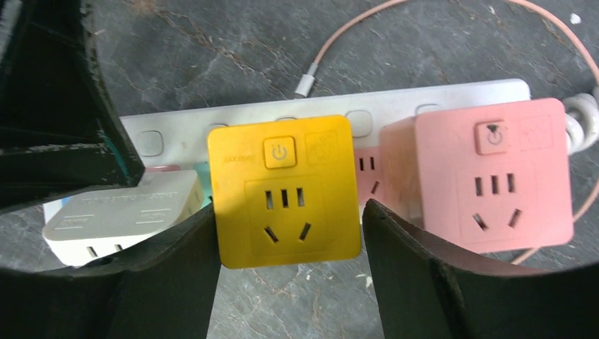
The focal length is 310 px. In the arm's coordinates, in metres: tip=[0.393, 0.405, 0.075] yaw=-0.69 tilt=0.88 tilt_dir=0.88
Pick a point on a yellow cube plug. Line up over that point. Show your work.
Yellow cube plug: at (282, 187)
Where the gripper would land: (294, 204)
Error right in the picture ≈ -0.005 m
Error up in the picture ≈ 0.010 m
Picture right, in the arm's axes = (cos(yaw), sin(yaw)) = (cos(-0.69), sin(-0.69)) = (0.771, -0.637)
Picture up, in the arm's axes = (-sin(yaw), cos(yaw)) = (0.637, 0.771)
Move = error right × picture right + error up × picture up = -0.005 × (0.771, -0.637) + 0.010 × (0.637, 0.771) = (0.003, 0.011) m
Goal = tip + move = (0.393, 0.405) + (0.003, 0.011) = (0.396, 0.416) m
Length of the move = √(0.003² + 0.011²) = 0.011 m
Lined up before moving (within 0.02 m)? 0.011 < 0.02, so yes
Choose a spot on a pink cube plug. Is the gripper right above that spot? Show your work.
Pink cube plug: at (487, 177)
Where the gripper would land: (294, 204)
Error right in the picture ≈ 0.077 m
Error up in the picture ≈ 0.014 m
Picture right, in the arm's axes = (cos(yaw), sin(yaw)) = (cos(-0.69), sin(-0.69)) = (0.771, -0.637)
Picture up, in the arm's axes = (-sin(yaw), cos(yaw)) = (0.637, 0.771)
Move = error right × picture right + error up × picture up = 0.077 × (0.771, -0.637) + 0.014 × (0.637, 0.771) = (0.068, -0.038) m
Goal = tip + move = (0.393, 0.405) + (0.068, -0.038) = (0.461, 0.367) m
Length of the move = √(0.068² + (-0.038)²) = 0.078 m
Lined up (within 0.02 m)? 0.078 ≥ 0.02, so no
